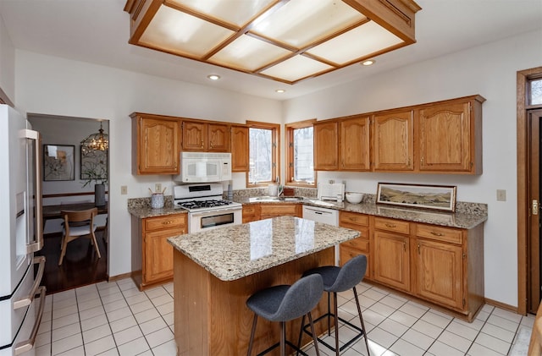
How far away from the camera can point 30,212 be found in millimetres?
1686

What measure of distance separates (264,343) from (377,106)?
10.5 ft

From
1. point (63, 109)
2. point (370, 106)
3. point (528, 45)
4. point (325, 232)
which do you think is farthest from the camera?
point (370, 106)

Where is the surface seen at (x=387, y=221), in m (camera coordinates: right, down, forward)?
(1.30, 0.48, 3.10)

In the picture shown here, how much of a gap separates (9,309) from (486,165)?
12.9 ft

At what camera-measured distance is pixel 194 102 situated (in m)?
4.19

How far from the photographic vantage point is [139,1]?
195cm

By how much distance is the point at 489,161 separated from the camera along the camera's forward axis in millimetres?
2855

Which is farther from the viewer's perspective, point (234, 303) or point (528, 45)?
point (528, 45)

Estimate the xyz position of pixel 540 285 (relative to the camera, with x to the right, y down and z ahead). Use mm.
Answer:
(2583, 1030, 2656)

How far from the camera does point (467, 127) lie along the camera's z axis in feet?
8.96

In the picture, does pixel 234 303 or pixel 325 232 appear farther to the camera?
pixel 325 232

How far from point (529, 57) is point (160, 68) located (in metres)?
3.95

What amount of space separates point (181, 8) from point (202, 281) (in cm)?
172

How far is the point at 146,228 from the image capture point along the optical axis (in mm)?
3191

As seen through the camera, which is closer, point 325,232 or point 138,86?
point 325,232

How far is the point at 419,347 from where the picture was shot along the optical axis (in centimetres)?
222

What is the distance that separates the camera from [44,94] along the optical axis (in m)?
3.08

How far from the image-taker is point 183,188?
156 inches

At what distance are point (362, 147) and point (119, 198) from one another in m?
3.19

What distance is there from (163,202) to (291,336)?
2.42 m

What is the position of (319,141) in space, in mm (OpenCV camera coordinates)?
(739, -552, 4207)

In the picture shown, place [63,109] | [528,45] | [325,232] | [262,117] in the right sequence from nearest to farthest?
[325,232] < [528,45] < [63,109] < [262,117]
